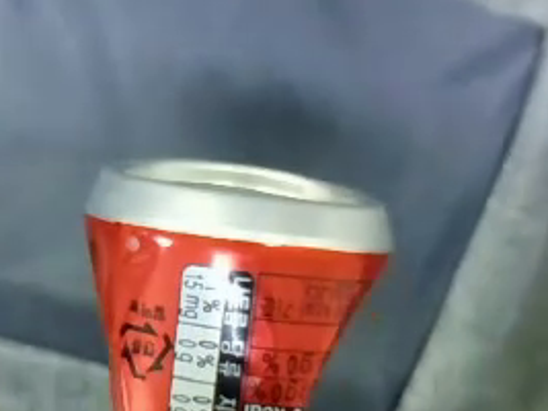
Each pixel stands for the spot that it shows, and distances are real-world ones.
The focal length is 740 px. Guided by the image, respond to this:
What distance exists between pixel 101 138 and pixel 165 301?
0.14m

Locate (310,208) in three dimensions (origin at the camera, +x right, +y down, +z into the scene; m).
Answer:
(0.005, 0.000, 0.106)

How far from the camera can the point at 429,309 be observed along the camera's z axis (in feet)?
0.83

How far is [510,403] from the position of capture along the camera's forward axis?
23.8cm

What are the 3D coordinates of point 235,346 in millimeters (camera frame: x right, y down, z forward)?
(-5, 20, 108)

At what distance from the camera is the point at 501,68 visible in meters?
0.23

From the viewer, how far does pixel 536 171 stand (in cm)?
23.7

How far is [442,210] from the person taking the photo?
245mm

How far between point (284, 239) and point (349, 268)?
12 millimetres

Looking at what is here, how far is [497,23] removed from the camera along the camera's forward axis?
0.23m

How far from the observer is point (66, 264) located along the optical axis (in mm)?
251

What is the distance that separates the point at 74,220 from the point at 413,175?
113 millimetres

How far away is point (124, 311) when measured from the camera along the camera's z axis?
109 millimetres

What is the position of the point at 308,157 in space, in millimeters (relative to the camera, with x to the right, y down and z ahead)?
(11, -16, 241)

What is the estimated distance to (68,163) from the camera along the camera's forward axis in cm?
24.1

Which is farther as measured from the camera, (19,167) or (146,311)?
(19,167)

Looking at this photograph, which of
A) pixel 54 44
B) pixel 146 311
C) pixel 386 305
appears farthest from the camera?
pixel 386 305

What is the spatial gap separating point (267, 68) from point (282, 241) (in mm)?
138

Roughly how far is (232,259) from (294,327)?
1.4 cm

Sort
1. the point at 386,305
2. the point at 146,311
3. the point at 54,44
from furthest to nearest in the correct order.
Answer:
1. the point at 386,305
2. the point at 54,44
3. the point at 146,311

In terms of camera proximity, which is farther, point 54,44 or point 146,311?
point 54,44

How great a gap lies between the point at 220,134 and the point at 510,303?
11.1cm

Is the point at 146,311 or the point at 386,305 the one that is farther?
the point at 386,305
